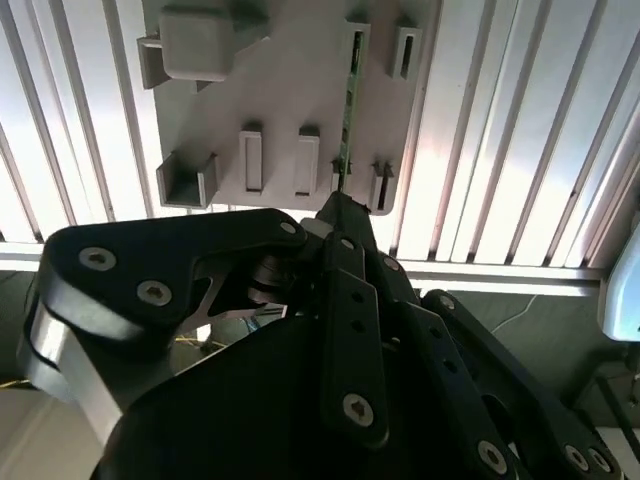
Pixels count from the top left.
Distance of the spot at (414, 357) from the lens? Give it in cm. 9.0 cm
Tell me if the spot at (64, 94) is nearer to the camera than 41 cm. yes
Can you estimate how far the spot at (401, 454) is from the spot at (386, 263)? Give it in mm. 71 mm
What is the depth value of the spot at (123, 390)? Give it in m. 0.067 m
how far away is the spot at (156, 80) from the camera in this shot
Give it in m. 0.285 m
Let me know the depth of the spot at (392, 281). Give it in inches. 4.8 in
